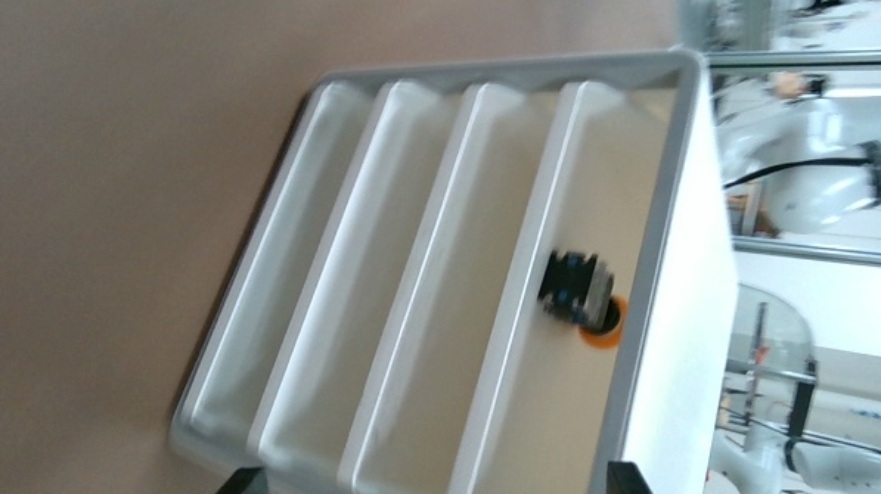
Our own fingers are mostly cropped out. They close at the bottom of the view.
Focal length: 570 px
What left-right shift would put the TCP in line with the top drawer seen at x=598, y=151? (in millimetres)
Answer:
83 millimetres right
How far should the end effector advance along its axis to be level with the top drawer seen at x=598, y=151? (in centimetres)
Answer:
18.9 centimetres
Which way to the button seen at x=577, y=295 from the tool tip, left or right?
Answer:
right
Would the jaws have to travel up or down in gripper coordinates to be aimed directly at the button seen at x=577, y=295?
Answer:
up
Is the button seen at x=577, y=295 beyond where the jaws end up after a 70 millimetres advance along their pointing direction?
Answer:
yes
